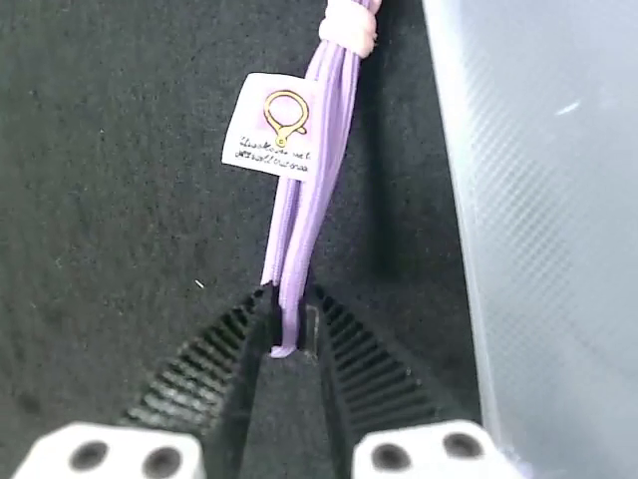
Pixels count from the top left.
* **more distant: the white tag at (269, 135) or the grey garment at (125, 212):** The grey garment.
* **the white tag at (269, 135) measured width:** 2.5 centimetres.
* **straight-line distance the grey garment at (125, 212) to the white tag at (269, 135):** 8.7 centimetres.
